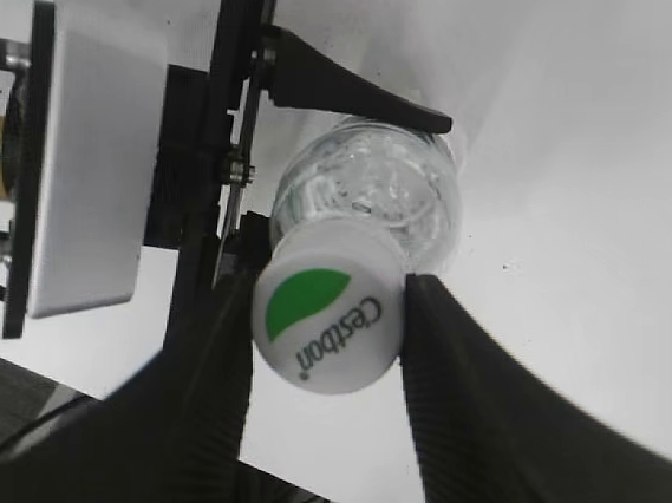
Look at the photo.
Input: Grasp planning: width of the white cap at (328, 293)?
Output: Approximately 2.8 centimeters.
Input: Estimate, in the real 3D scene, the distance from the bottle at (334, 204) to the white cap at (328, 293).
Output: Approximately 5.7 centimeters.
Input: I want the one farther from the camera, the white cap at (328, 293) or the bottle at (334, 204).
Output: The bottle.
